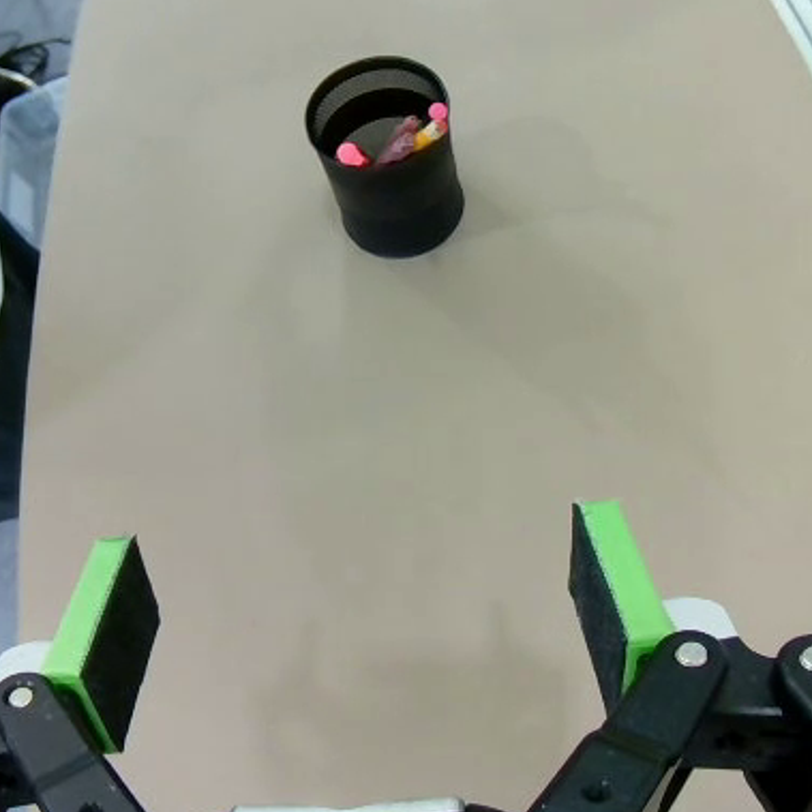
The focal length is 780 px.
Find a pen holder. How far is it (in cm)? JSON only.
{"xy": [399, 211], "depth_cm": 44.9}
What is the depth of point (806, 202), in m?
0.450
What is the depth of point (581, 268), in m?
0.467
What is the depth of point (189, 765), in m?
0.394
